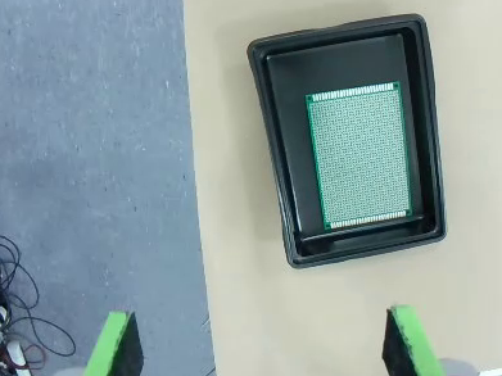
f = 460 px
Question: Jaw opening for the green board at (357, 125)? [meters]
Answer: approx. 0.079 metres

Question: From this photo, how wide is the black ESD tray? [meters]
Answer: approx. 0.133 metres

Question: Estimate the distance between the camera and the green board at (357, 125). [meters]
Answer: approx. 0.379 metres

